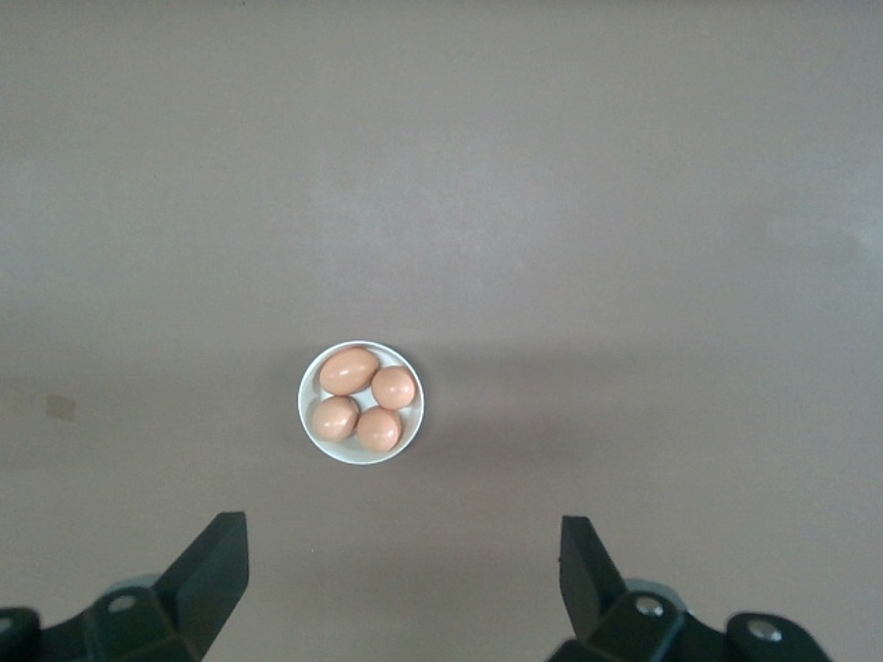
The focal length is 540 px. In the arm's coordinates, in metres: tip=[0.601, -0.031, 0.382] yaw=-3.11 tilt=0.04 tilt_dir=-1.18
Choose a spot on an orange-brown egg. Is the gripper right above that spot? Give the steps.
Orange-brown egg: at (393, 389)
Where the gripper would land: (436, 363)
Error right in the picture ≈ -0.040 m
Error up in the picture ≈ -0.018 m
Picture right, in the arm's axes = (cos(yaw), sin(yaw)) = (cos(-3.11), sin(-3.11)) = (-1.000, -0.032)
Picture up, in the arm's axes = (-sin(yaw), cos(yaw)) = (0.032, -1.000)
Move = error right × picture right + error up × picture up = -0.040 × (-1.000, -0.032) + (-0.018) × (0.032, -1.000) = (0.039, 0.019) m
Target = tip + move = (0.601, -0.031) + (0.039, 0.019) = (0.640, -0.012) m
Distance to move = √(0.039² + 0.019²) = 0.043 m
Lined up (within 0.02 m)? 0.043 ≥ 0.02, so no
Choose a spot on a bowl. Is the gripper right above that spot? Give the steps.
Bowl: at (348, 451)
Where the gripper would land: (436, 363)
Error right in the picture ≈ -0.086 m
Error up in the picture ≈ -0.079 m
Picture right, in the arm's axes = (cos(yaw), sin(yaw)) = (cos(-3.11), sin(-3.11)) = (-1.000, -0.032)
Picture up, in the arm's axes = (-sin(yaw), cos(yaw)) = (0.032, -1.000)
Move = error right × picture right + error up × picture up = -0.086 × (-1.000, -0.032) + (-0.079) × (0.032, -1.000) = (0.083, 0.082) m
Target = tip + move = (0.601, -0.031) + (0.083, 0.082) = (0.684, 0.051) m
Distance to move = √(0.083² + 0.082²) = 0.117 m
Lined up (within 0.02 m)? 0.117 ≥ 0.02, so no
